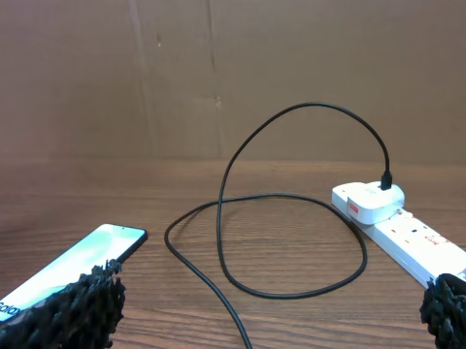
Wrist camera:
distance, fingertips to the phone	37.0 cm
